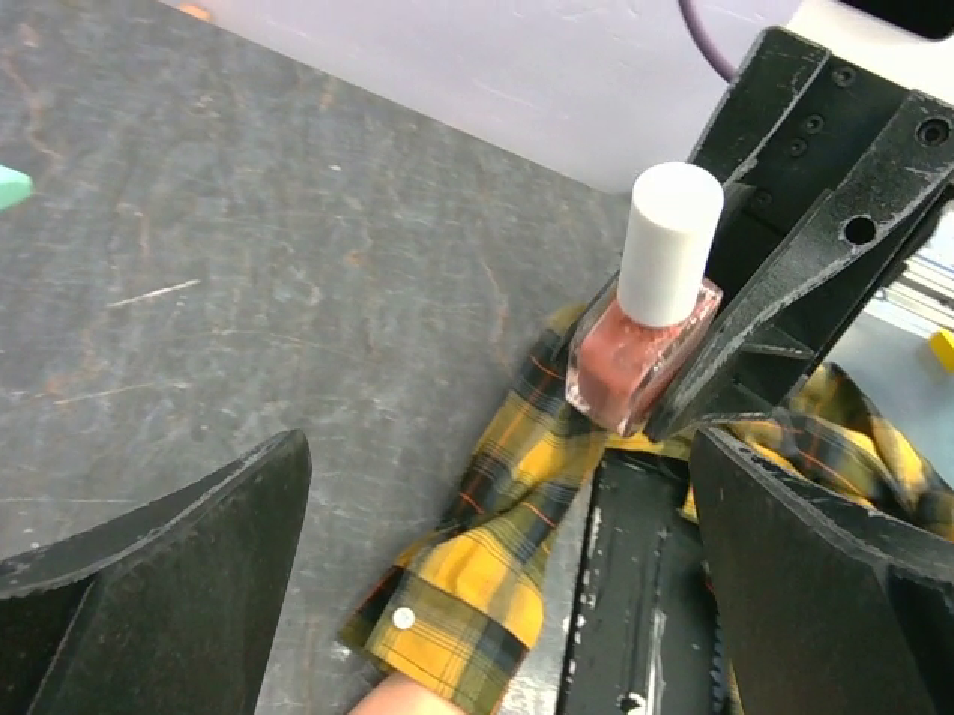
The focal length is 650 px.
Question: Which direction of camera yaw, left or right, would bring the white cap at pixel column 678, row 194 closer to the middle of the image?
Answer: Right

Question: To centre the white cap at pixel column 678, row 194 in the next shot, should the wrist yaw right or left?
Answer: Right

